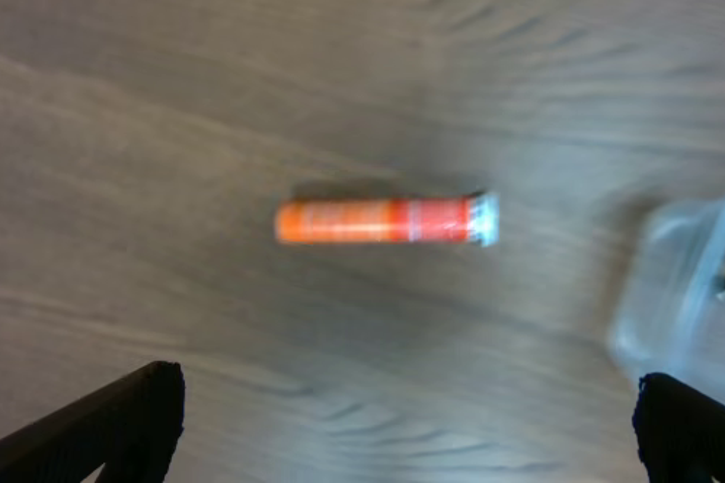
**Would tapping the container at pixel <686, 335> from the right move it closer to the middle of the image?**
yes

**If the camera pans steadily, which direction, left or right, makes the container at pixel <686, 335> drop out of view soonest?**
left

